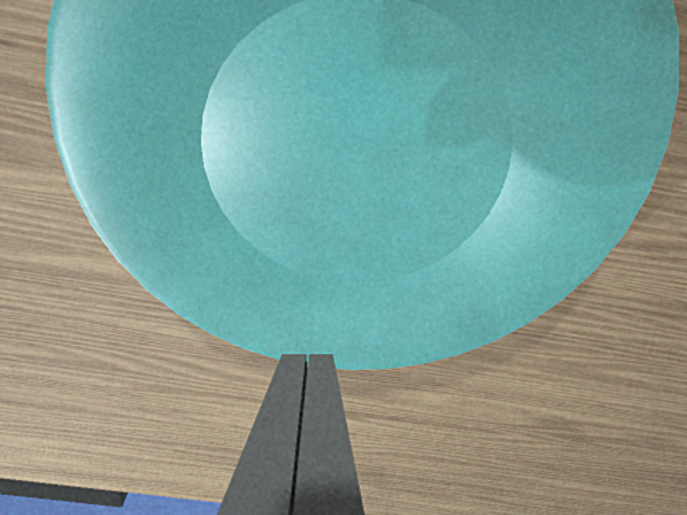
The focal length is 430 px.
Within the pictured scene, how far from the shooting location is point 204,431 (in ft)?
0.93

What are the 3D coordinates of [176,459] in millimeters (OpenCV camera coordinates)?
(-118, 143, 308)

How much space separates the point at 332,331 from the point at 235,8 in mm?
133

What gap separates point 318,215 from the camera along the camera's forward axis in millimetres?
172

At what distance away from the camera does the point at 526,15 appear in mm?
122

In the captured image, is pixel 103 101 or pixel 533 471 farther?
pixel 533 471

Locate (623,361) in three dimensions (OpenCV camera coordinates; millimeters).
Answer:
(147, 54, 228)

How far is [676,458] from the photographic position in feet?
0.94

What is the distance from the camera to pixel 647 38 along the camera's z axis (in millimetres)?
117

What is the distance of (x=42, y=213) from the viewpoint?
0.18 m

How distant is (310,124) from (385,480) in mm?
273

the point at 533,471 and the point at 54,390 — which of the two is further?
the point at 533,471

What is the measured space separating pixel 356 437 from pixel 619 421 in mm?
161

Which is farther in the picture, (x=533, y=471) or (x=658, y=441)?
(x=533, y=471)

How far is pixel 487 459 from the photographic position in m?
0.29

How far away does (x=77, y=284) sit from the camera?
0.674 feet

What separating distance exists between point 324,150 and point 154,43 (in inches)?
2.40

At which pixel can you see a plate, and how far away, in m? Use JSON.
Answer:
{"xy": [361, 158], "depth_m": 0.157}
